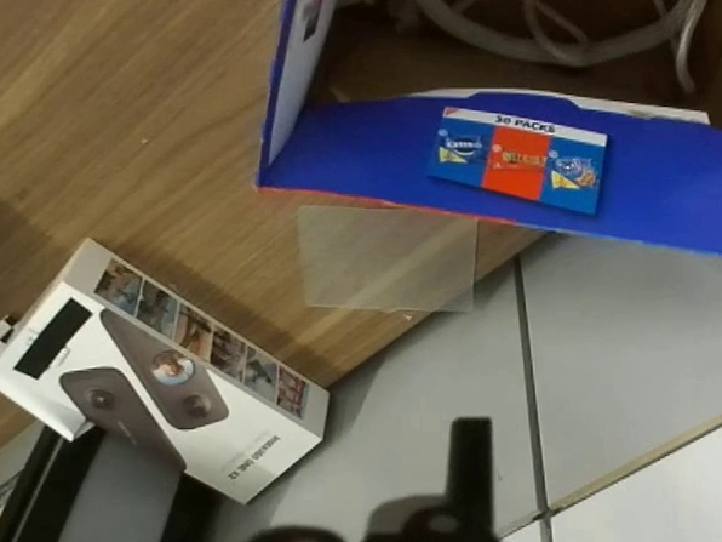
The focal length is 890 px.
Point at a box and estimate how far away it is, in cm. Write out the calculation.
Location: (115, 360)
Endpoints: (31, 308), (284, 470)
Size in the image = √((284 - 31)² + (470 - 308)²) = 300 px
Physical size ≈ 23.0 cm
Distance = focal length × physical size / size in the image = 890 × 23.0 / 300 = 68.2 cm
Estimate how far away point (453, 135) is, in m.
0.42
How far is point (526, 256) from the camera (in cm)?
72.8
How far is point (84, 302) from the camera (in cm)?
63.4
